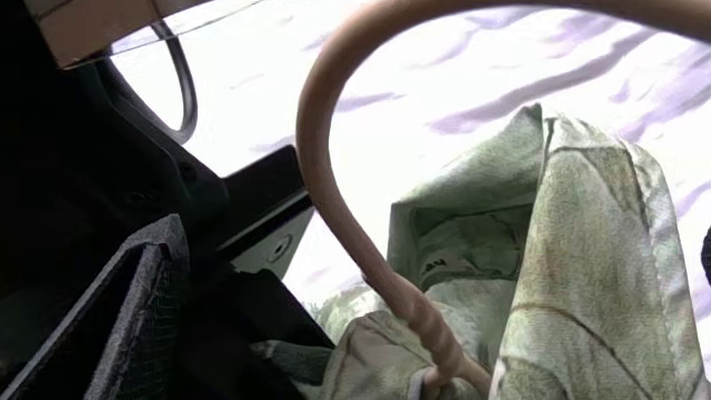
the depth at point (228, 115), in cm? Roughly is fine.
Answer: About 57 cm from the camera.
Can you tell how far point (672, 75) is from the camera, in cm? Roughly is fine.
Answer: The depth is 50 cm.
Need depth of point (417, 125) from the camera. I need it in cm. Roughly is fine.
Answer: The depth is 54 cm.
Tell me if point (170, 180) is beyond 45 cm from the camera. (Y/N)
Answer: N
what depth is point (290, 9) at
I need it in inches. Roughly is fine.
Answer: It's roughly 23 in from the lens.
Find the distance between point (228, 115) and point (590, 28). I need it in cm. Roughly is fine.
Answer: About 28 cm, straight-line.
